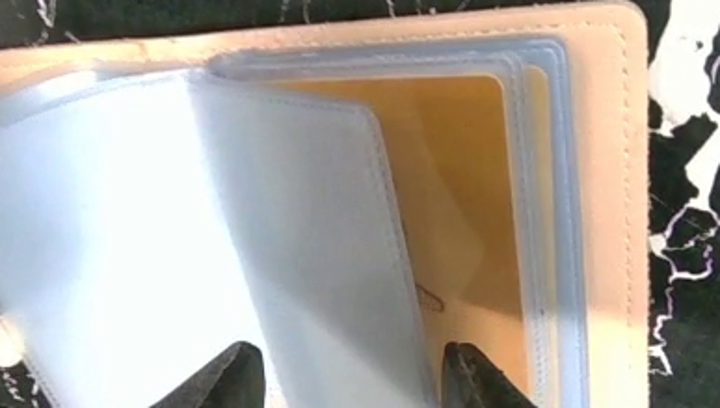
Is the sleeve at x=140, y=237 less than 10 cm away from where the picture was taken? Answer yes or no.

No

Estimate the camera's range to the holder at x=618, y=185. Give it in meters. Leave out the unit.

0.145

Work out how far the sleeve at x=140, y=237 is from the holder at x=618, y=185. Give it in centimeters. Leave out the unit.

9.9

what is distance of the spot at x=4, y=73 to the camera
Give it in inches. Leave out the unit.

7.6

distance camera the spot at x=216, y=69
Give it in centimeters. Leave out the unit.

16.6

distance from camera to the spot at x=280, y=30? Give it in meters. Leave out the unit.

0.161

